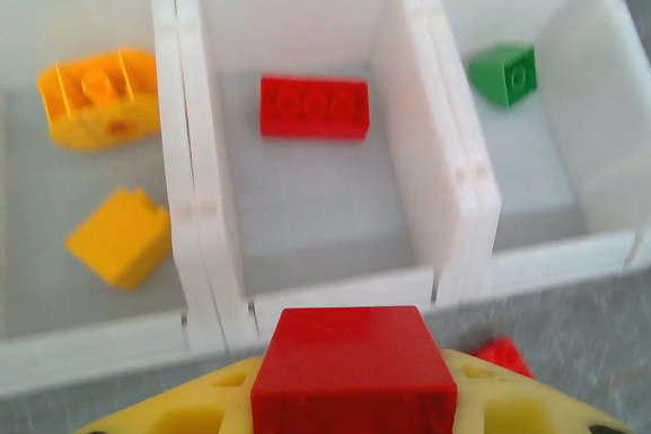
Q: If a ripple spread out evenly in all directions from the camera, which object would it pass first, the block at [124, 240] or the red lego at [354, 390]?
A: the red lego
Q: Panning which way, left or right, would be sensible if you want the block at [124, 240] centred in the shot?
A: left
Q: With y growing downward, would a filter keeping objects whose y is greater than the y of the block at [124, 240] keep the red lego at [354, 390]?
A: yes
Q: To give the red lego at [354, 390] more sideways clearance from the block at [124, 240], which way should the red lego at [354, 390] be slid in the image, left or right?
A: right
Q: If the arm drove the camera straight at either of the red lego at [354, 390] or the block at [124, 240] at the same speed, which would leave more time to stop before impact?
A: the block
